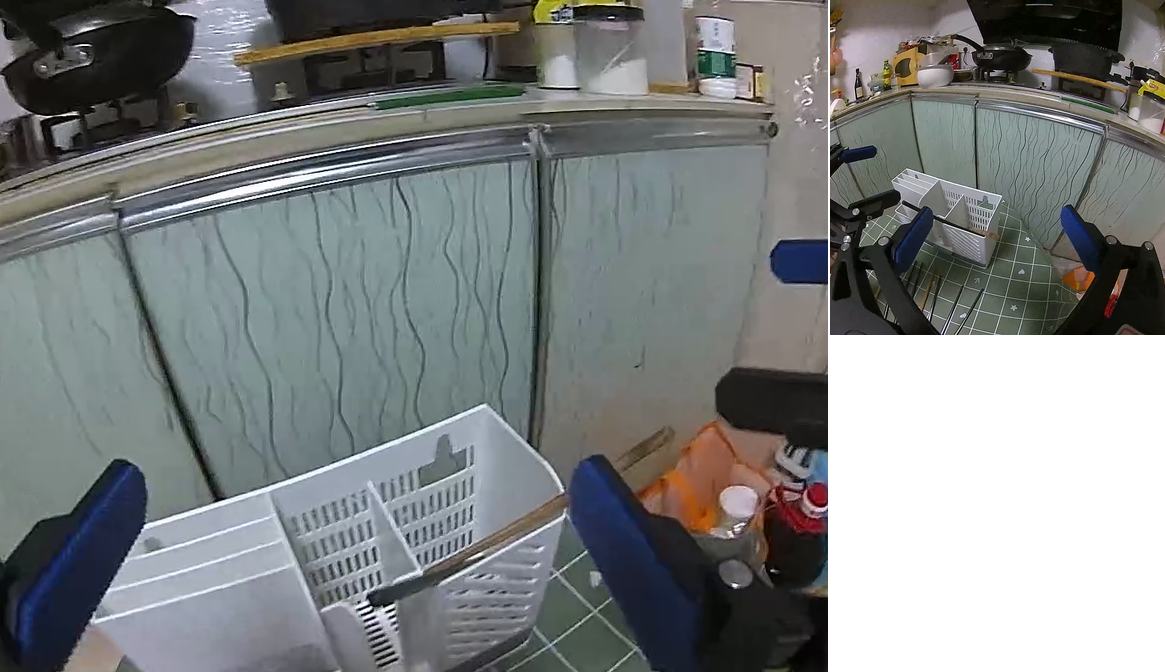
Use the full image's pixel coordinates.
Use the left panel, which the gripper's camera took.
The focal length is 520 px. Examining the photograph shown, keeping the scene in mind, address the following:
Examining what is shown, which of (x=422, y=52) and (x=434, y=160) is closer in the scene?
(x=434, y=160)

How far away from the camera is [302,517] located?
0.274m

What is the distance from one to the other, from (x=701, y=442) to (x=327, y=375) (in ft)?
2.008

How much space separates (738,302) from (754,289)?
44 mm

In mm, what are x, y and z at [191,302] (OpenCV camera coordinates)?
(-236, -36, 508)

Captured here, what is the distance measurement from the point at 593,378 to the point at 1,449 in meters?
0.828

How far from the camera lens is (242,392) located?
1.894 ft

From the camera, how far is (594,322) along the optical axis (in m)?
0.648

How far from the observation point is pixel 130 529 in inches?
3.68

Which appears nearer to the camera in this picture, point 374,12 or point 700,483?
point 374,12

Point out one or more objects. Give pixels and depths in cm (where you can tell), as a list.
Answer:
- wooden chopstick (516, 527): 25.0 cm
- black chopstick (398, 589)
- white utensil holder (356, 573): 31.6 cm
- orange bag (717, 455): 72.3 cm

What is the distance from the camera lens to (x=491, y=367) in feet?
2.140

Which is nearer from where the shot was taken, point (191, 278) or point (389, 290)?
point (191, 278)

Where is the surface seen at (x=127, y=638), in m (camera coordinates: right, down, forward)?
(-0.132, 0.147, 0.186)

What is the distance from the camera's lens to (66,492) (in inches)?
22.61

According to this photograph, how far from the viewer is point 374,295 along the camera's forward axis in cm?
56.5

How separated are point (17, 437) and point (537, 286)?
2.289 ft

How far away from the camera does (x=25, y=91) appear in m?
0.510
